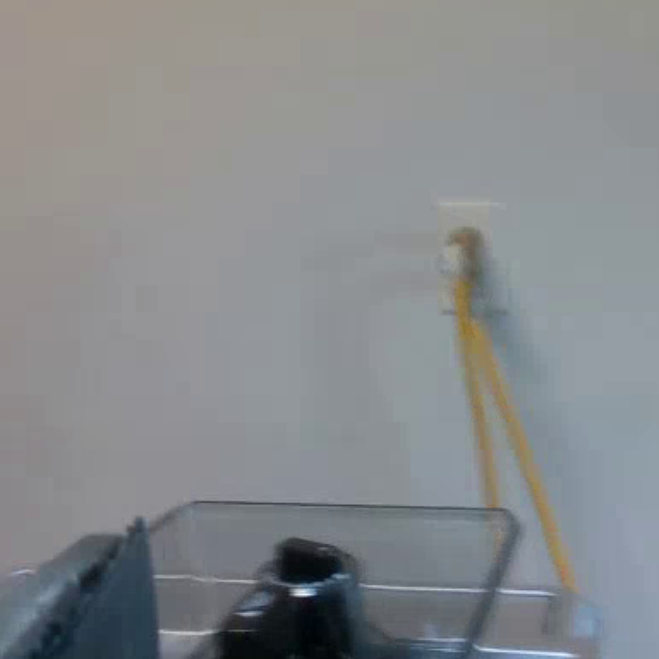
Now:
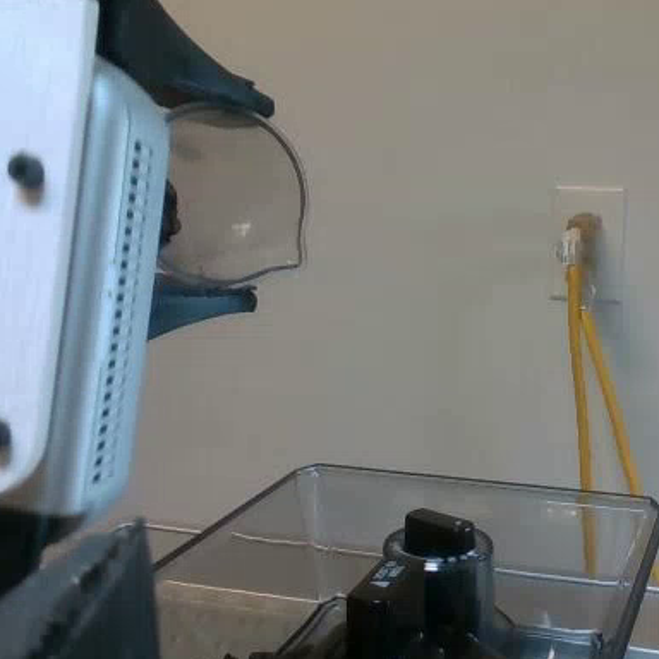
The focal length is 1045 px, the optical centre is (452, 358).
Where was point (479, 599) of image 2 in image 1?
[350, 619]
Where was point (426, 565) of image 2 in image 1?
[293, 591]
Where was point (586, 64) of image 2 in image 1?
[458, 84]
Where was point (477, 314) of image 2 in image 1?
[371, 334]
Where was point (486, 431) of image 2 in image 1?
[388, 448]
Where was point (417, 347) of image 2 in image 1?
[314, 370]
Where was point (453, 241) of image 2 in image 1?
[342, 263]
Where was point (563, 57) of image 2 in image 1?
[436, 78]
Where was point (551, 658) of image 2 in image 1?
out of view
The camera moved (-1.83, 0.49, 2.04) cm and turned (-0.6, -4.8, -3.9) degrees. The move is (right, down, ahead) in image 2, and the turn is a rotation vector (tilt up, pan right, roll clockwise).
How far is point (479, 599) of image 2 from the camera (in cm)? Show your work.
Match in image 1: (350, 619)
Lens distortion: small
With the camera's turn undone = (350, 619) rotated by (0.6, 4.8, 3.9) degrees = (421, 602)
Shift in x = 421 - 479 = -58 px
Pixels from centre = 421 - 452 = -31 px
Depth = (focal length * move right - pixels from centre * move ahead) / shift = (1045 * (-1.83) - (-31) * 2.04) / (-58) = (-1912.35 - (-63.24)) / (-58) = -1849.11 / (-58) = 31.9 cm
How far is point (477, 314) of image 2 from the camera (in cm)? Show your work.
Match in image 1: (371, 334)
Lens distortion: small
With the camera's turn undone = (371, 334) rotated by (0.6, 4.8, 3.9) degrees = (461, 321)
Shift in x = 461 - 477 = -16 px
Pixels from centre = 461 - 452 = 9 px
Depth = (focal length * move right - pixels from centre * move ahead) / shift = (1045 * (-1.83) - 9 * 2.04) / (-16) = (-1912.35 - 18.36) / (-16) = -1930.71 / (-16) = 120.7 cm
